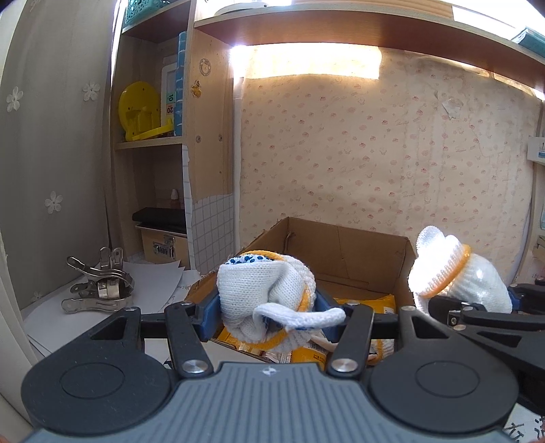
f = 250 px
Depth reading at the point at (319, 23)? 25.5 cm
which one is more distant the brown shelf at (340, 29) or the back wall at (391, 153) The back wall
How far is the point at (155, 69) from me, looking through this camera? 44.3 cm
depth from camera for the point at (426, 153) 33.1 cm
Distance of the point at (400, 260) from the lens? 40.0 cm
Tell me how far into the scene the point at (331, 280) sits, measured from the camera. 46.2 cm
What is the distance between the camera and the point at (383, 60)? 30.5 cm
